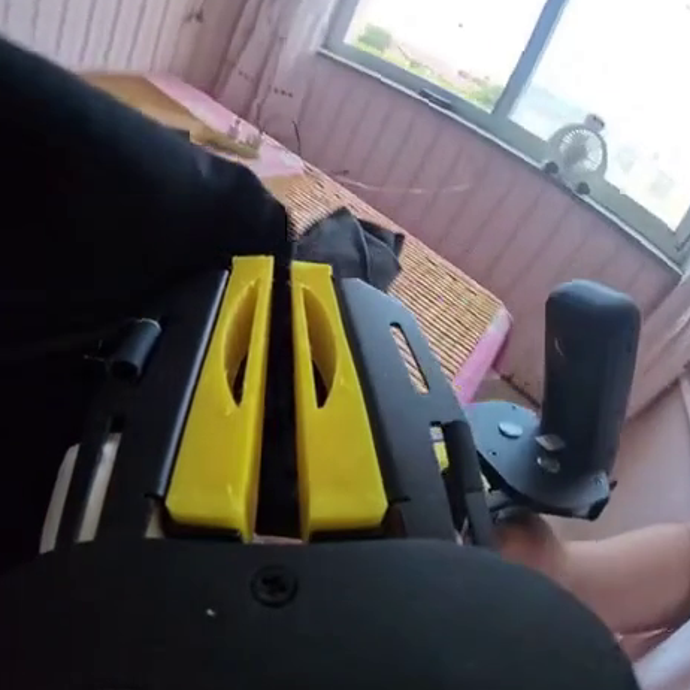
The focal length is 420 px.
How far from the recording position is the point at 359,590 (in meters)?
0.05

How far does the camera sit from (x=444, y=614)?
0.05 meters

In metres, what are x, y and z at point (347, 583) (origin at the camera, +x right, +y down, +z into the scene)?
(0.001, 0.033, 0.055)

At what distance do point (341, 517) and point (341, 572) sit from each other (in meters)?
0.01

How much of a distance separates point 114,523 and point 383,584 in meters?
0.04

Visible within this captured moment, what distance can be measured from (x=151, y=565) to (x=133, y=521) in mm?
11

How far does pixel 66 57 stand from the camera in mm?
1295

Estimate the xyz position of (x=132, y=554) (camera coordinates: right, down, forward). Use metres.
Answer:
(-0.029, 0.032, 0.053)

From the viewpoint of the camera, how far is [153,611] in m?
0.05

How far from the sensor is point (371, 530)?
0.07 metres

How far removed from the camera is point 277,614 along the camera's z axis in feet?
0.17

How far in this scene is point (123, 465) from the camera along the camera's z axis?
0.217 ft

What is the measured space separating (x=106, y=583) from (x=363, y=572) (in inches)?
1.40

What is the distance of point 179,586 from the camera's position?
0.05 meters

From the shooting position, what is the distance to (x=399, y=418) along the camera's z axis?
8.2cm

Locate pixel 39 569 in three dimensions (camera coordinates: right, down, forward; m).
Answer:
(-0.043, 0.036, 0.048)
